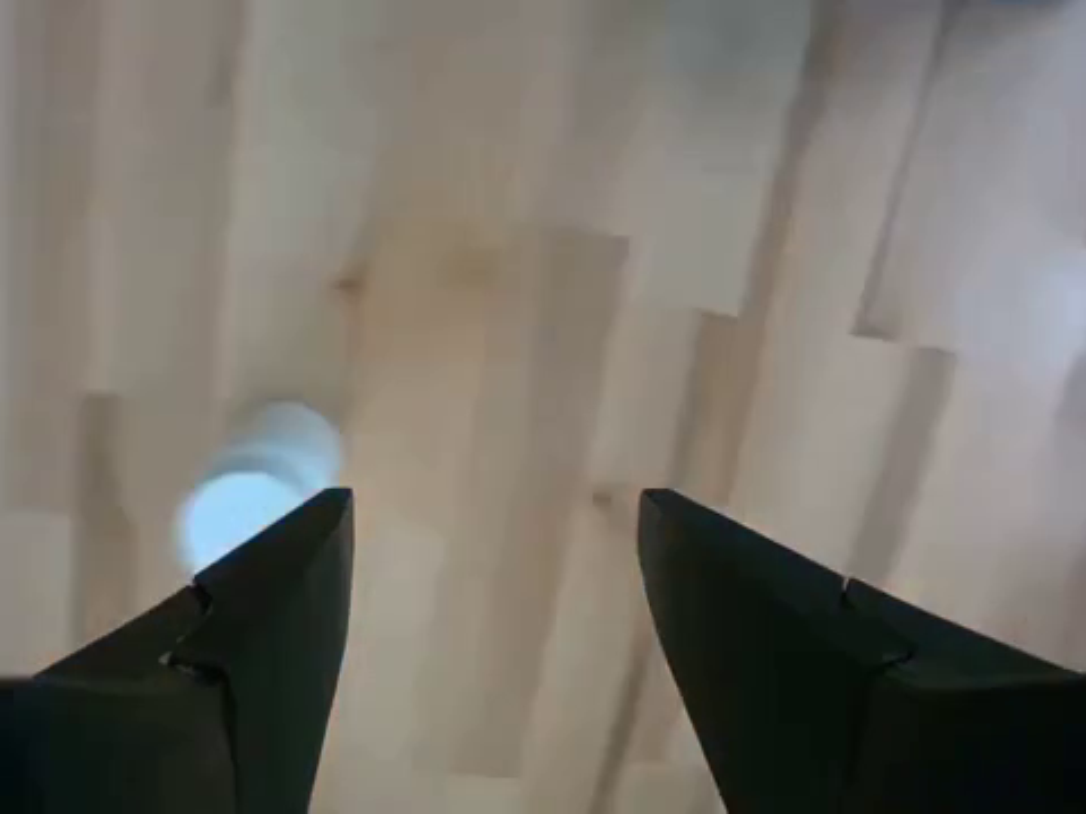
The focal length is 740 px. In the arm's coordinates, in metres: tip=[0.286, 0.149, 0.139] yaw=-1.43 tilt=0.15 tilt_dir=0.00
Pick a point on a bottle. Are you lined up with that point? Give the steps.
Bottle: pixel (250, 498)
Going straight down, the gripper lands at: (467, 366)
Offset right in the image ≈ -0.060 m
Offset up in the image ≈ -0.022 m
Image right, in the arm's axes = (cos(yaw), sin(yaw)) = (cos(-1.43), sin(-1.43)) = (0.140, -0.990)
Image up, in the arm's axes = (-sin(yaw), cos(yaw)) = (0.990, 0.140)
Move = offset right × image right + offset up × image up = -0.060 × (0.140, -0.990) + (-0.022) × (0.990, 0.140) = (-0.030, 0.056) m
Target = tip + move = (0.286, 0.149) + (-0.030, 0.056) = (0.256, 0.205) m
Length of the move = √((-0.030)² + 0.056²) = 0.064 m
Lined up (within 0.02 m)? 0.064 ≥ 0.02, so no
